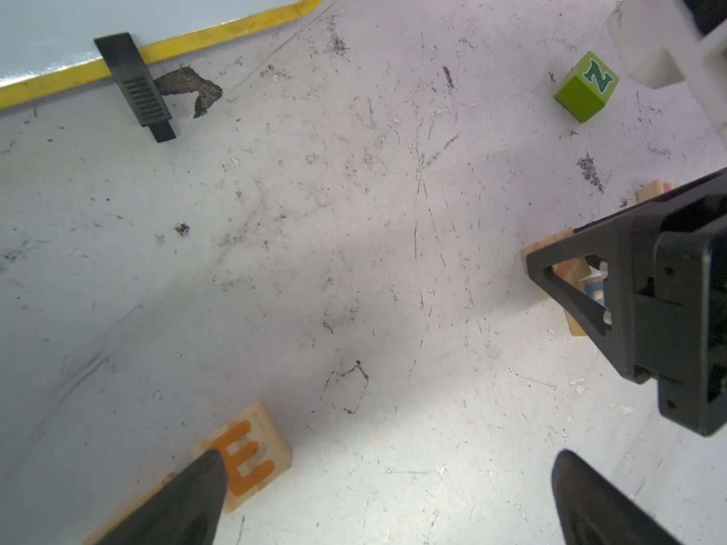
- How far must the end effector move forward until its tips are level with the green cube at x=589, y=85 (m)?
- 0.191 metres
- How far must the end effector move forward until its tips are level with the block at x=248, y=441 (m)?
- 0.034 metres
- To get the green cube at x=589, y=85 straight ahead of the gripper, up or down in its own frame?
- up
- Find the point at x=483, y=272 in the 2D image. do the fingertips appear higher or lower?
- lower
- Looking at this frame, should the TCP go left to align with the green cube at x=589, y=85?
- no
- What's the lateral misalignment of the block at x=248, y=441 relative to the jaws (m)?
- 0.062 metres left
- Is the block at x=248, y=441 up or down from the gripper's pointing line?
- down
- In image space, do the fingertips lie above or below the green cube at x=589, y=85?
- below
